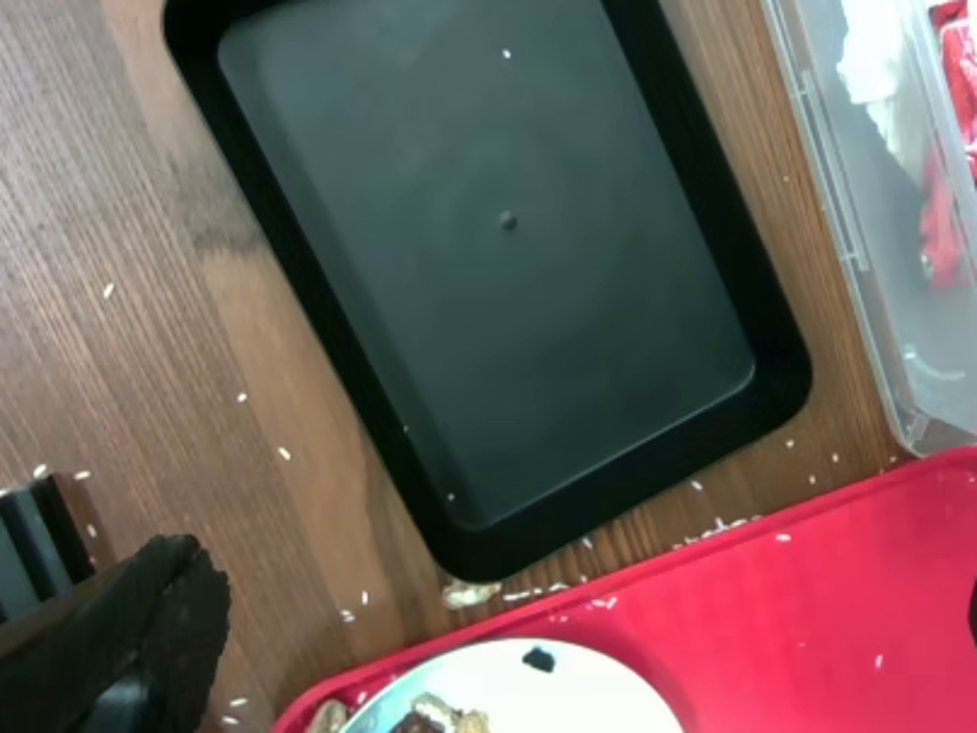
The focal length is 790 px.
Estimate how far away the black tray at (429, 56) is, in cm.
34.9
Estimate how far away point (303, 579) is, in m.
0.35
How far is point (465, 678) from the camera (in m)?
0.36
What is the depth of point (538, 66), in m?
0.36
